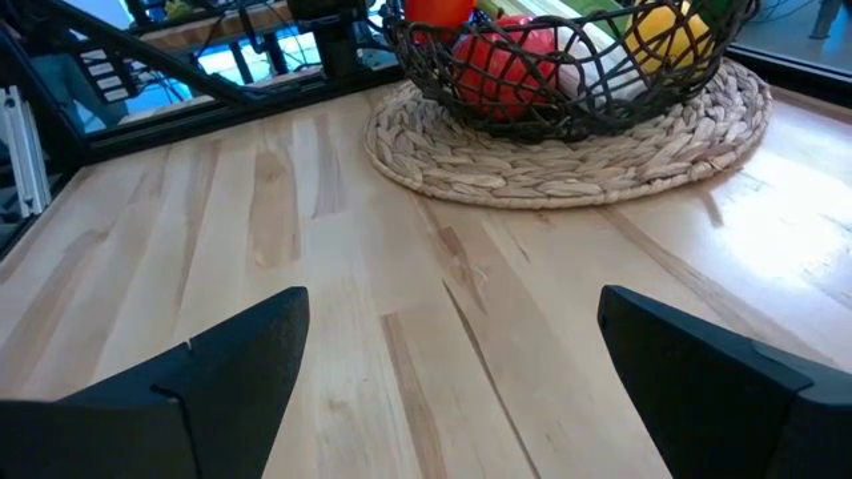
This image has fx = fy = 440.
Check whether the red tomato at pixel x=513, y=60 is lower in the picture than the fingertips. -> No.
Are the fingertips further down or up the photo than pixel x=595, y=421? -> In the photo, the fingertips appear further up.
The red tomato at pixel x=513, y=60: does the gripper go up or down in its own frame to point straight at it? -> The gripper should go up.
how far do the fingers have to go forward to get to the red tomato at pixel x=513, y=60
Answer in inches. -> 9.3 in or so.
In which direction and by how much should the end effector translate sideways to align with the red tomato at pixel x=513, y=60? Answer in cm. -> My estimate is 5.0 cm right.
